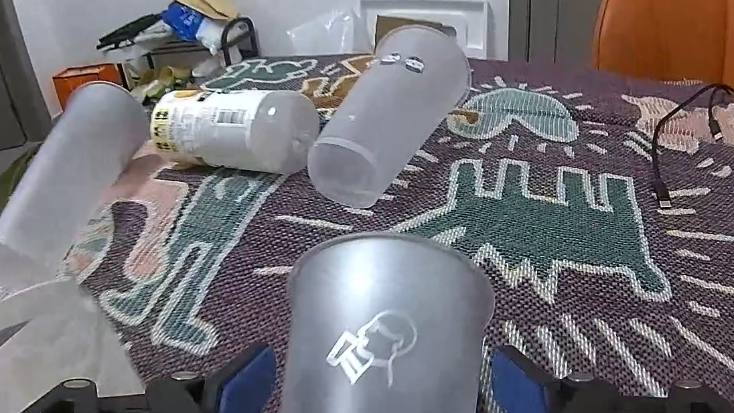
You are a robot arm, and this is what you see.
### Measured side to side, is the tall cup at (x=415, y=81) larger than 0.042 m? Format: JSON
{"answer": true}

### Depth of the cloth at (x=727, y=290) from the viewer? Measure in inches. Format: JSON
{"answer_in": 9.4}

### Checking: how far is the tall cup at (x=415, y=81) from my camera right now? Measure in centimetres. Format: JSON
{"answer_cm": 34.4}

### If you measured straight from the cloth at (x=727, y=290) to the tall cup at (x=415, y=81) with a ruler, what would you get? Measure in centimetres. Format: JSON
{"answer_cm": 25.1}

